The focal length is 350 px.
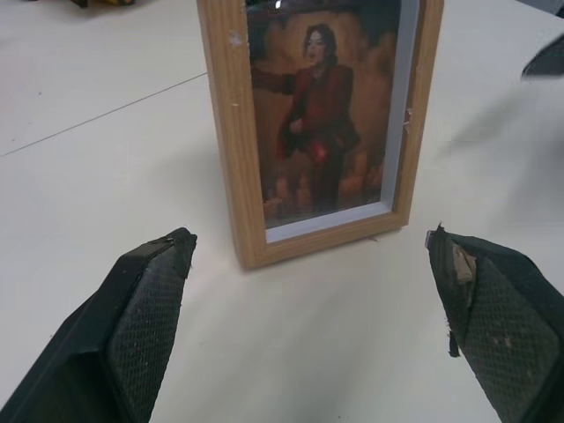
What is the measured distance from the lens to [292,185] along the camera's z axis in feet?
0.601

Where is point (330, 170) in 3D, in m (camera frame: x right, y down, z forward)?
(0.026, -0.023, 0.187)

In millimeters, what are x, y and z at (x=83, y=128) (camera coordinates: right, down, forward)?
(-148, -63, 257)

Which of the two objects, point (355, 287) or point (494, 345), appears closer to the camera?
point (494, 345)

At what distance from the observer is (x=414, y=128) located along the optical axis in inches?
7.25

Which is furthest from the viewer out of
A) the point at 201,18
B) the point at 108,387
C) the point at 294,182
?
the point at 294,182

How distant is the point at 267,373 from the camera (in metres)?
0.162

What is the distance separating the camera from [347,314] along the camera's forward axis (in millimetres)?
182

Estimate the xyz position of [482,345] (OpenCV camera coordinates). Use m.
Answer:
(0.044, 0.029, 0.075)

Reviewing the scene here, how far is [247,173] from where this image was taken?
165 millimetres

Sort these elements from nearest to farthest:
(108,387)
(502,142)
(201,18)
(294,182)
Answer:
(108,387), (201,18), (294,182), (502,142)

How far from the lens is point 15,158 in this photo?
23.5 cm

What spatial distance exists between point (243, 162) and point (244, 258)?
0.177 feet

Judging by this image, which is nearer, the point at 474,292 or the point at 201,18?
the point at 474,292

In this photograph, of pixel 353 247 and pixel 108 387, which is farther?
pixel 353 247

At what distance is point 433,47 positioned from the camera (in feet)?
0.541

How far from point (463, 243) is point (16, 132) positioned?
29.9 centimetres

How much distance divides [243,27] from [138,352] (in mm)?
119

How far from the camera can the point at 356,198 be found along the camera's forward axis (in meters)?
0.202

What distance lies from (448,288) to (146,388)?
0.074 m

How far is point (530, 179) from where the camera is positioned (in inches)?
9.85

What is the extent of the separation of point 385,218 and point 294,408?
0.112 meters

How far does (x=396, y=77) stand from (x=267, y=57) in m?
0.068
